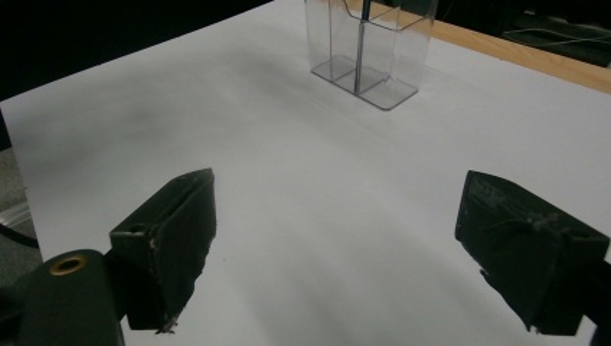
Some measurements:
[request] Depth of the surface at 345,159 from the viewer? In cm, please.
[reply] It's 28.8 cm away.
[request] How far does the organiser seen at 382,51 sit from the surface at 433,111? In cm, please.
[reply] Roughly 8.5 cm in a straight line.
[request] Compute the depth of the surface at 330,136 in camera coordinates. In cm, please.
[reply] Somewhere near 31.1 cm.
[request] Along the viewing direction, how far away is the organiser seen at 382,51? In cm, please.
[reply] It's 28.8 cm away.
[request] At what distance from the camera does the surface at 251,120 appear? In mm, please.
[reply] Depth: 338 mm.
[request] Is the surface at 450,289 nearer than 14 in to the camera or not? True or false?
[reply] true
